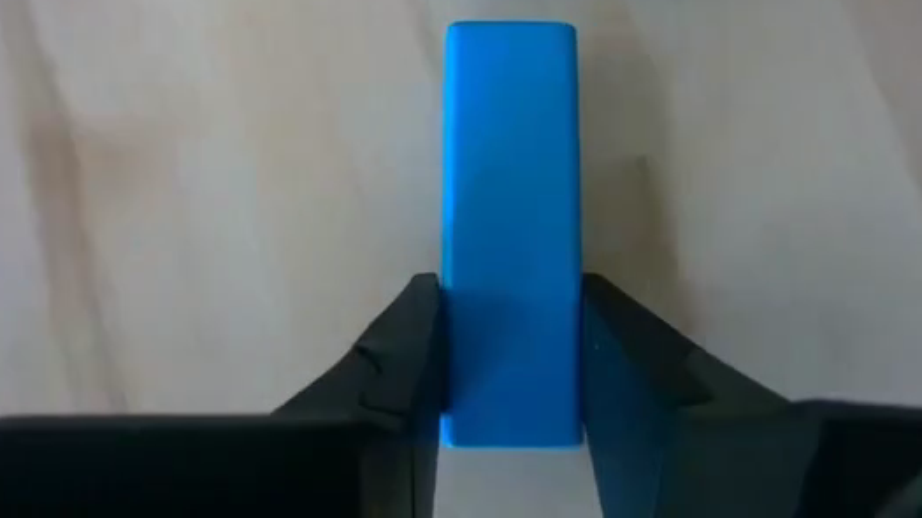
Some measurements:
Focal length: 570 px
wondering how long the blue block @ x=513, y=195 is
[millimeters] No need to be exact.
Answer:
approximately 70 mm
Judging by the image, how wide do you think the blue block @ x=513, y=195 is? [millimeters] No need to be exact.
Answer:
approximately 22 mm
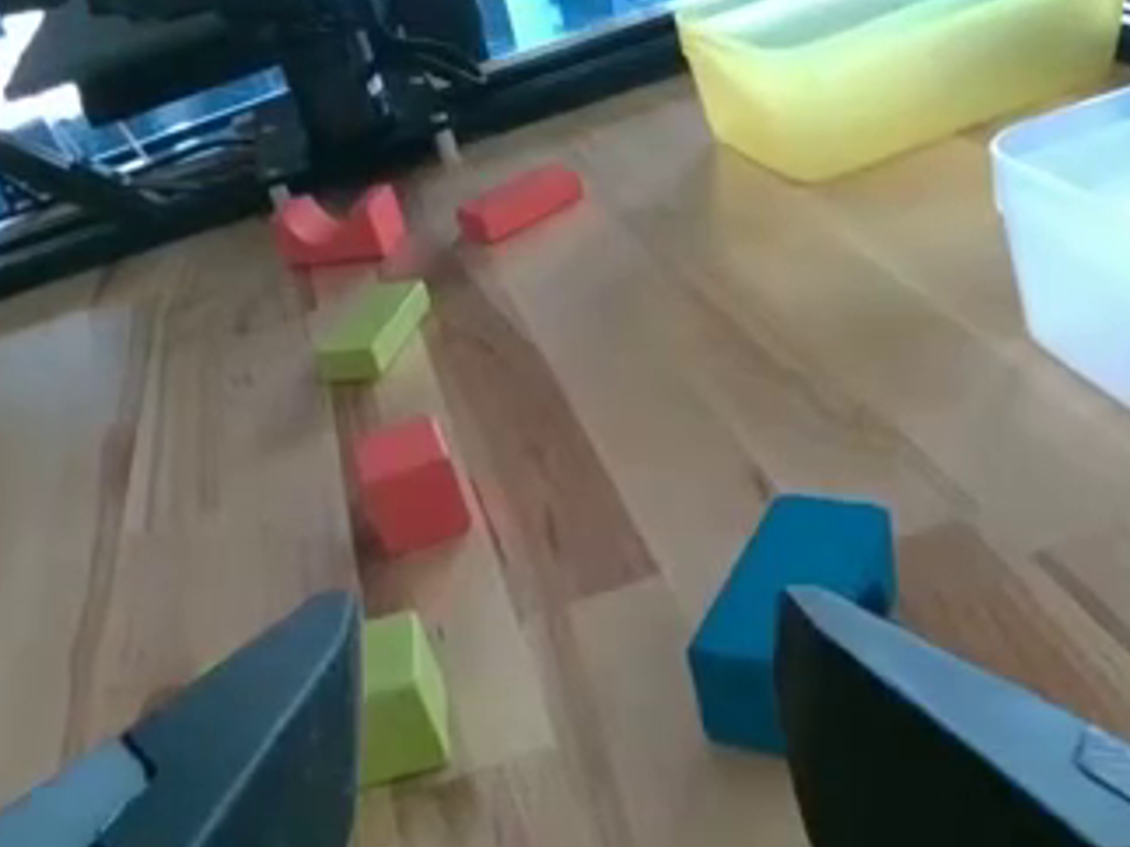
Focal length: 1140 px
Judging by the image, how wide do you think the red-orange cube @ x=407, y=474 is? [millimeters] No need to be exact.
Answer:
approximately 32 mm
